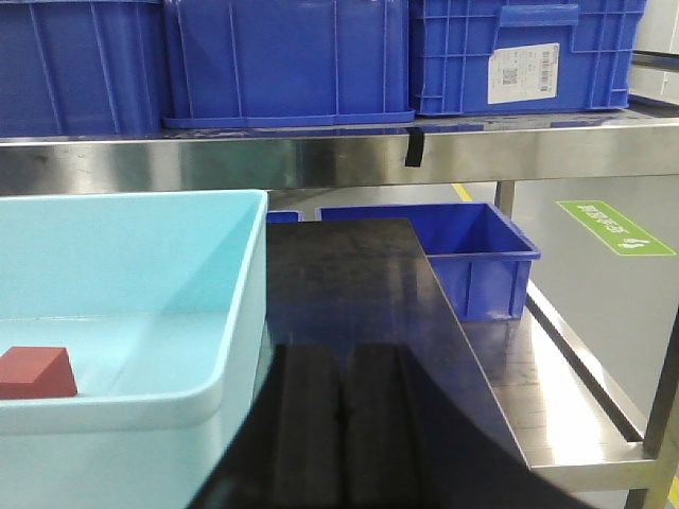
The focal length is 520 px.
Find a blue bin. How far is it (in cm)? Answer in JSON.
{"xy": [567, 63], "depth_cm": 73.9}
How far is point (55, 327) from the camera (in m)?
0.412
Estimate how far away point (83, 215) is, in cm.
39.2
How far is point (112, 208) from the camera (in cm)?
39.1
